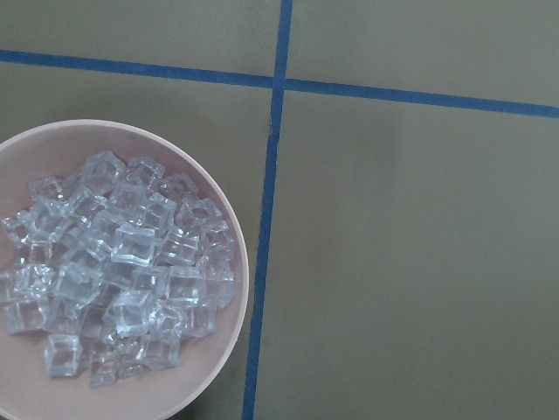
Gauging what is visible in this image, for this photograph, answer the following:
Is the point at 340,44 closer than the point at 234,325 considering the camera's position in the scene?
No

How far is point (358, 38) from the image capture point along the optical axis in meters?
0.359

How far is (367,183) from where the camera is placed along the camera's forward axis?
14.17 inches

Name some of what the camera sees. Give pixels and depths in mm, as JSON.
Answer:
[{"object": "pink bowl", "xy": [228, 350], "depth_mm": 258}, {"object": "ice", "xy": [113, 272], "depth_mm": 297}]

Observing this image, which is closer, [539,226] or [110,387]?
[110,387]

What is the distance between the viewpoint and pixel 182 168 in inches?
11.34

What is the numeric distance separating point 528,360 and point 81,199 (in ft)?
1.336

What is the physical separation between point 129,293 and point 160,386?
70 mm

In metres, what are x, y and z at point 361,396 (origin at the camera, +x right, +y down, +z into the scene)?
(0.072, 0.168, 0.361)

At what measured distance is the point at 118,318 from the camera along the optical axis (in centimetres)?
30.1

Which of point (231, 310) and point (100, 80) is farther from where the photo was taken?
point (100, 80)

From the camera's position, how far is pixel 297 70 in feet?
1.170

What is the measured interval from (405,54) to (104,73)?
0.870 feet

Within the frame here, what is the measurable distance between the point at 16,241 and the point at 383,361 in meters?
0.317

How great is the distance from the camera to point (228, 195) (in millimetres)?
355

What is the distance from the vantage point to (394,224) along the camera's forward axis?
0.361m

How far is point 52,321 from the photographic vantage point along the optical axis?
11.91 inches

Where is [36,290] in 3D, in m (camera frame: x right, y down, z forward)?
(-0.181, 0.060, 0.299)
